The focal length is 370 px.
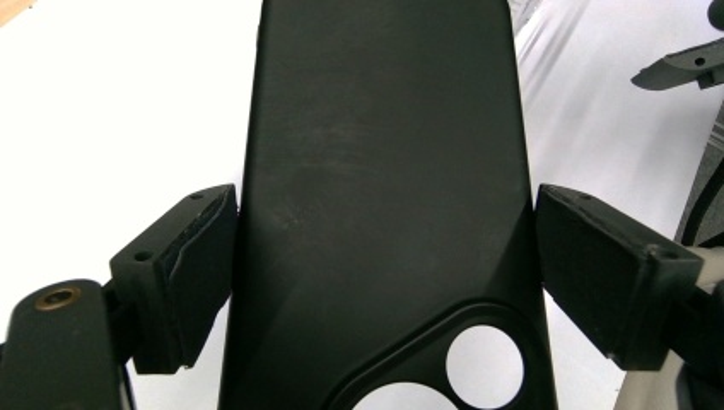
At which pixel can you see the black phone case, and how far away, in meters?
[385,197], 0.088 meters

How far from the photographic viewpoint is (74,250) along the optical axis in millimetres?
230

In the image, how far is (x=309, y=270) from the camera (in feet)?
0.274

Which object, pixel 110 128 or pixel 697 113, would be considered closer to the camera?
pixel 110 128

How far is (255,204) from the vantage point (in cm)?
8.8

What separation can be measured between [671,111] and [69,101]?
0.460 m

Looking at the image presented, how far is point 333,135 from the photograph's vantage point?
0.092 m

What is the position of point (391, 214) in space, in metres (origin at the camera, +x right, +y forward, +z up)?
(0.007, 0.087, -0.002)

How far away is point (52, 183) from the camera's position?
0.243 meters

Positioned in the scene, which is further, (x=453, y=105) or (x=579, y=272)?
(x=453, y=105)

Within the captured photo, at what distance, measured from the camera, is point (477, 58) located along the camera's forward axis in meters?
0.099

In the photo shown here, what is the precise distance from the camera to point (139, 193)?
0.245 meters

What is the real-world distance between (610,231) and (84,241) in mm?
276

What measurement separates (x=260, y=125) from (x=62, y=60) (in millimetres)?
284

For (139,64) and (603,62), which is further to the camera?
(603,62)

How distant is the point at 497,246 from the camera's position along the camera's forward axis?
0.087 m

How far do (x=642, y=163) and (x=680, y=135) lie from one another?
45 mm

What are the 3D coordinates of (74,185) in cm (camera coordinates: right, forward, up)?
(-19.1, 24.4, 1.3)
